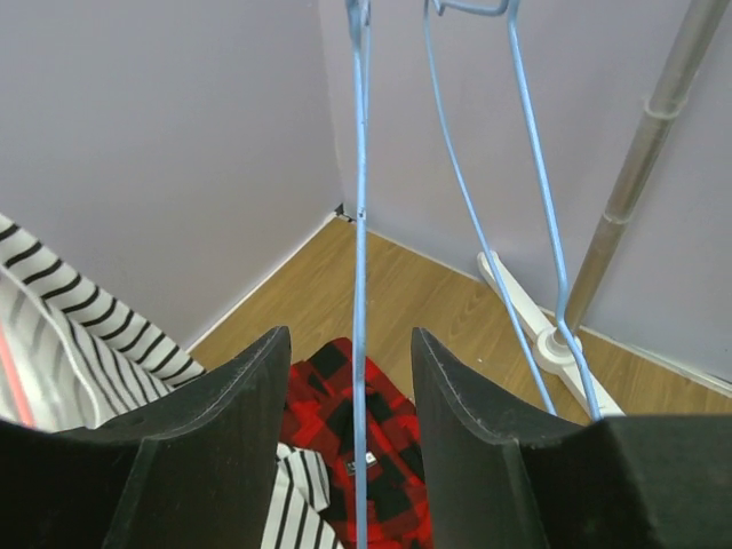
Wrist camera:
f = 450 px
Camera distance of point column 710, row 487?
Close to 30 mm.
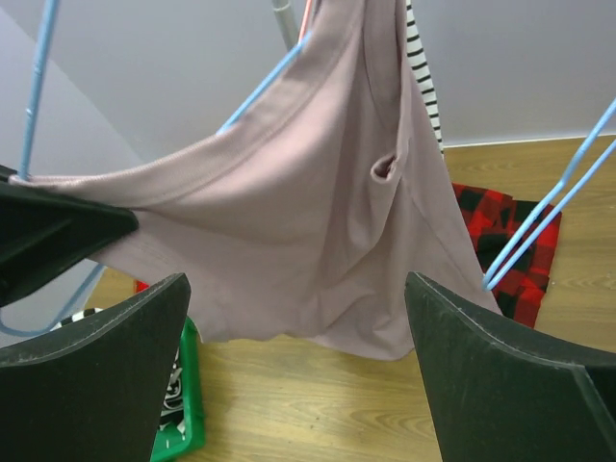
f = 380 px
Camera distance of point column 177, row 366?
Close to 568 mm.
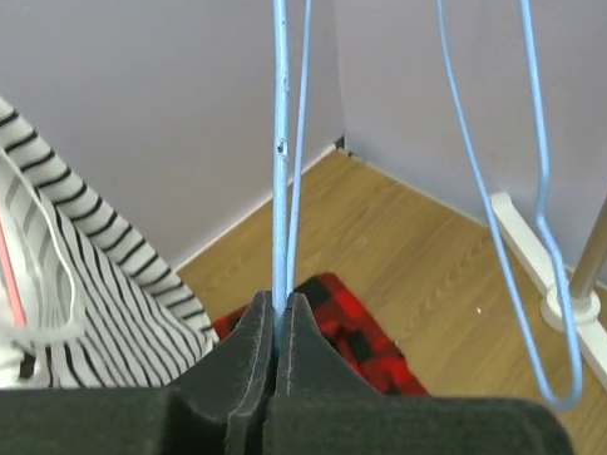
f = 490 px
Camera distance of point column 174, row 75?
Close to 562 mm.
